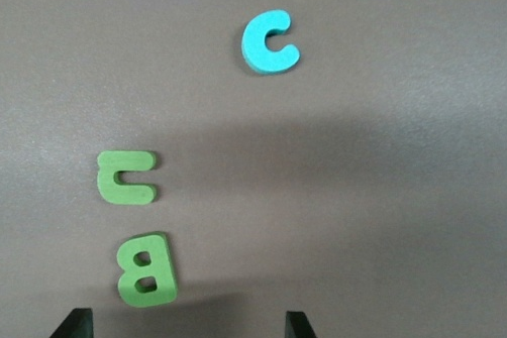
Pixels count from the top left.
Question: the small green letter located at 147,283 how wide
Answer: 2.3 cm, roughly.

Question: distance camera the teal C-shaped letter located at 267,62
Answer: About 16.3 cm from the camera.

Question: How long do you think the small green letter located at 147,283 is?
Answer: It's 3.2 cm long.

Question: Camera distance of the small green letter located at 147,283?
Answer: Approximately 17.9 cm.

